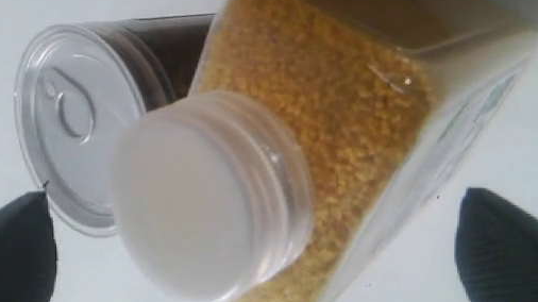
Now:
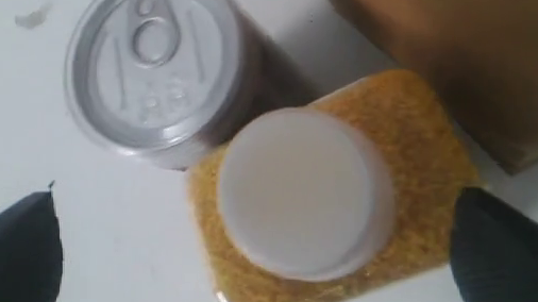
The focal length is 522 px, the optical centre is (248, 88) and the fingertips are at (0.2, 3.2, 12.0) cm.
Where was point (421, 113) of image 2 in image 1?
[283, 17]
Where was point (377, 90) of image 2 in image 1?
[235, 23]
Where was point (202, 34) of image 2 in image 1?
[99, 77]
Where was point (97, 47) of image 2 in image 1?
[50, 154]
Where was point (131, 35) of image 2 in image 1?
[59, 122]
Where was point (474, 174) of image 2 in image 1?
[366, 45]
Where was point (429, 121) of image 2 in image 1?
[293, 21]
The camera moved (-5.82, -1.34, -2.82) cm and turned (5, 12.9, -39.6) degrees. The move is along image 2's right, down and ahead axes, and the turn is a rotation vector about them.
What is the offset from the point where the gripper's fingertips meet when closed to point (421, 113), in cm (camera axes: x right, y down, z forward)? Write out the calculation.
Match in image 1: (283, 17)
Lens distortion: small
With the camera's turn undone = (283, 17) rotated by (-5, -12.9, 39.6) degrees = (196, 59)
Parallax in x = 196 - 421 = -225 px
Pixels from centre = 196 - 248 = -52 px
Depth = (focal length * move right - pixels from centre * move ahead) / parallax = (522 * (-5.82) - (-52) * (-2.82)) / (-225) = (-3038.04 - 146.64) / (-225) = -3184.68 / (-225) = 14.2 cm
Right of the camera = (x - centre x) * depth / focal length = (421 - 248) * 14.2 / 522 = 4.7 cm
Down from the camera = (y - centre y) * depth / focal length = (113 - 88) * 14.2 / 522 = 0.7 cm
Offset = (right, down, depth) - fingertips = (4.7, 0.7, 14.2) - (0.2, 3.2, 12.0) = (4.5, -2.5, 2.2) cm
Between the fingers? no
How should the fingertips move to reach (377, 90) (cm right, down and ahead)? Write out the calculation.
Match in image 1: (235, 23)
Lens distortion: small
With the camera's turn undone = (235, 23) rotated by (-5, -12.9, 39.6) degrees = (155, 32)
Parallax in x = 155 - 377 = -222 px
Pixels from centre = 155 - 248 = -93 px
Depth = (focal length * move right - pixels from centre * move ahead) / parallax = (522 * (-5.82) - (-93) * (-2.82)) / (-222) = (-3038.04 - 262.26) / (-222) = -3300.3 / (-222) = 14.9 cm
Right of the camera = (x - centre x) * depth / focal length = (377 - 248) * 14.9 / 522 = 3.7 cm
Down from the camera = (y - centre y) * depth / focal length = (90 - 88) * 14.9 / 522 = 0.1 cm
Offset = (right, down, depth) - fingertips = (3.7, 0.1, 14.9) - (0.2, 3.2, 12.0) = (3.5, -3.1, 2.9) cm
Between the fingers? no
